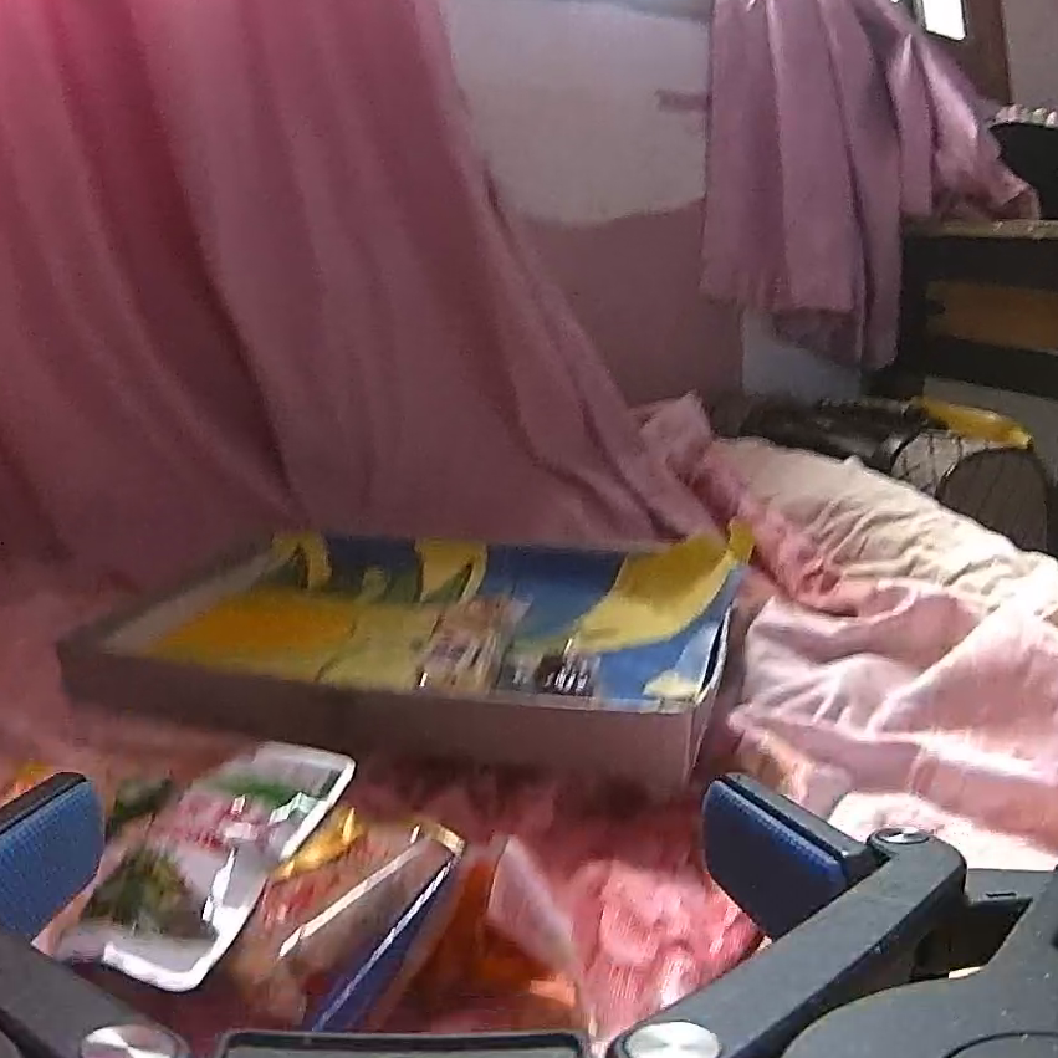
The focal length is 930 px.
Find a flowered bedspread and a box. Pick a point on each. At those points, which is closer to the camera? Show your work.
Flowered bedspread: at (926, 674), depth ≈ 45.3 cm
Box: at (305, 640), depth ≈ 59.8 cm
Comparison: 45.3 < 59.8
Closer to the camera: flowered bedspread
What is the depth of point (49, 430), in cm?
72.2
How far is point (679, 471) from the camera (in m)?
0.778
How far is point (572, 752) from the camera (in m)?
0.402
